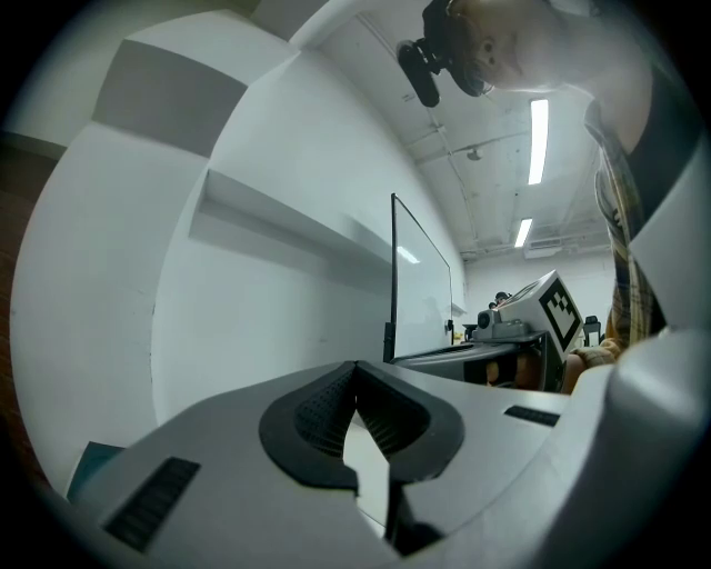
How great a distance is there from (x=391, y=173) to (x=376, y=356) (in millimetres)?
1312

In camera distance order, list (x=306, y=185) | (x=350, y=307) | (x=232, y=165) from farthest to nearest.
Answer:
(x=350, y=307) > (x=306, y=185) > (x=232, y=165)

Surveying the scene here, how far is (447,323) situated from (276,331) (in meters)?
1.129

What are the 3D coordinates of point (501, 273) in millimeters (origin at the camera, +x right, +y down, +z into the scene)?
(3613, -177, 3442)

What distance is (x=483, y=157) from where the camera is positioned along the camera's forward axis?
1565mm

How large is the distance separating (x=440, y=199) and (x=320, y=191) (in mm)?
2581

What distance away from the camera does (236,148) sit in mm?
339

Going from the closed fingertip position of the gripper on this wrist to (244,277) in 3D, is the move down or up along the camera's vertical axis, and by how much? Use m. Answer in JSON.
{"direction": "up", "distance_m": 0.066}

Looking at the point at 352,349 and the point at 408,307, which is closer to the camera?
the point at 408,307

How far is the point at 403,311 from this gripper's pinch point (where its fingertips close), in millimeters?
513

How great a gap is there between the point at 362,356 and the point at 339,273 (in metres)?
0.459

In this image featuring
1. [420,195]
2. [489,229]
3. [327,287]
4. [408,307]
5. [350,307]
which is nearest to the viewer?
[408,307]

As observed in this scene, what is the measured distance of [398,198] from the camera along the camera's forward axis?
71.2 cm

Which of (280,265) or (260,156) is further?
(280,265)

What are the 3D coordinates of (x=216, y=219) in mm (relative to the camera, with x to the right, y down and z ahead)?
(-442, -194, 424)

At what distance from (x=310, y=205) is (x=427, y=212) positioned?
5.711 feet

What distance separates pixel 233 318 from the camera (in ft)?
1.462

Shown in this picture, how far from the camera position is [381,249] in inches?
33.30

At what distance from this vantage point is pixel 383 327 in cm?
104.1

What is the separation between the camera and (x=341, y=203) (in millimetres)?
666

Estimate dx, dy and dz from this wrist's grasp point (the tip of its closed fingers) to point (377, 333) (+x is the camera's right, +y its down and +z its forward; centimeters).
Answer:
(11.6, 26.4, 86.8)

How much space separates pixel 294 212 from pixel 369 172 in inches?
25.45

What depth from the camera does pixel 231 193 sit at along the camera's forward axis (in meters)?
0.395

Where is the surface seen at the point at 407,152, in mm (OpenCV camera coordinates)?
(605, -1536, 1687)

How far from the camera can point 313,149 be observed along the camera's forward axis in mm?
578

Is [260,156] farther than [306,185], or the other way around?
[306,185]

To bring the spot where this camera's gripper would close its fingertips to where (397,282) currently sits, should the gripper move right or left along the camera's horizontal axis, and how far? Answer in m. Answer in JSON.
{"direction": "right", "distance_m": 0.136}
